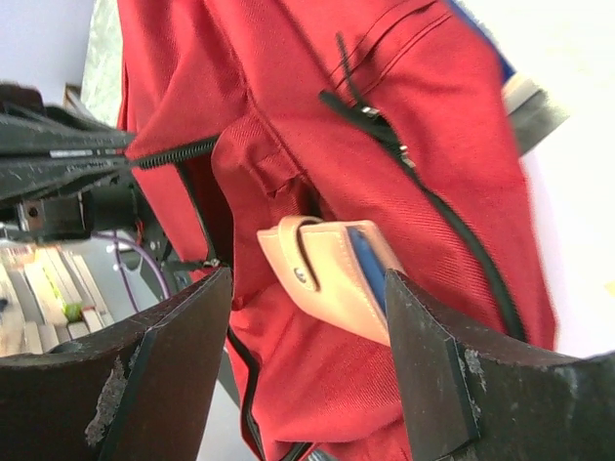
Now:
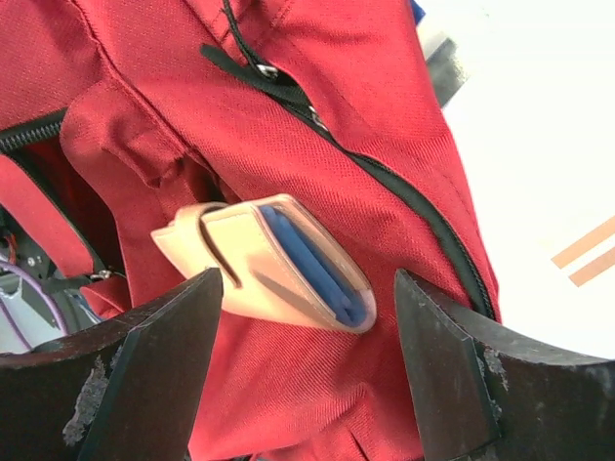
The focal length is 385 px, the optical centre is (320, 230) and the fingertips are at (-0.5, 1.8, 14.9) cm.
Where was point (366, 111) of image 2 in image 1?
[449, 154]
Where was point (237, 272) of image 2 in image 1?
[320, 279]
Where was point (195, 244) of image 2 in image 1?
[290, 249]
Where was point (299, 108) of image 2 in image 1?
[391, 148]
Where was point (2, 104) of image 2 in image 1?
[180, 129]
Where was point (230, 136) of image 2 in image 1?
[333, 166]
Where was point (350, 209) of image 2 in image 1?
[418, 241]
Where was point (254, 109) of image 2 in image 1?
[354, 145]
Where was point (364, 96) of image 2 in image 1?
[450, 140]
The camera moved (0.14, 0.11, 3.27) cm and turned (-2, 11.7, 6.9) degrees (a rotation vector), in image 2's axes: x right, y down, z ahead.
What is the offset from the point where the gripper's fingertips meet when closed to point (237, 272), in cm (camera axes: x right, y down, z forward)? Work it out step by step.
In image 1: (320, 279)
Lens distortion: small
With the camera's turn undone = (320, 279) rotated by (2, -11.7, -6.9) degrees = (246, 271)
Shift in x = 246 - 237 = 9 px, too small to triangulate
Depth by eye ≈ 17.1 cm
Right of the camera = (x - centre x) · depth / focal length = (237 - 320) · 17.1 / 385 = -3.7 cm
Down from the camera = (y - centre y) · depth / focal length = (272 - 230) · 17.1 / 385 = 1.9 cm
Offset = (right, down, depth) - fingertips = (-3.7, 1.9, 17.1) - (-0.5, 1.8, 14.9) = (-3.2, 0.1, 2.2) cm
Between the fingers? maybe
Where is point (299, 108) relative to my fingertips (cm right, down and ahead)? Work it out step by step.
In image 1: (391, 148)
Lens distortion: small
With the camera's turn undone = (391, 148) rotated by (2, -11.7, -6.9) degrees = (301, 132)
Shift in y = 132 - 108 = 24 px
Pixels from centre = 132 - 230 = -98 px
Depth = (focal length · move down - pixels from centre · move ahead) / shift = (385 · 0.11 - (-98) · 3.27) / 24 = (42.35 - (-320.46)) / 24 = 362.81 / 24 = 15.1 cm
Right of the camera = (x - centre x) · depth / focal length = (299 - 320) · 15.1 / 385 = -0.8 cm
Down from the camera = (y - centre y) · depth / focal length = (108 - 230) · 15.1 / 385 = -4.8 cm
Offset = (right, down, depth) - fingertips = (-0.8, -4.8, 15.1) - (-0.5, 1.8, 14.9) = (-0.3, -6.6, 0.2) cm
Between the fingers? no
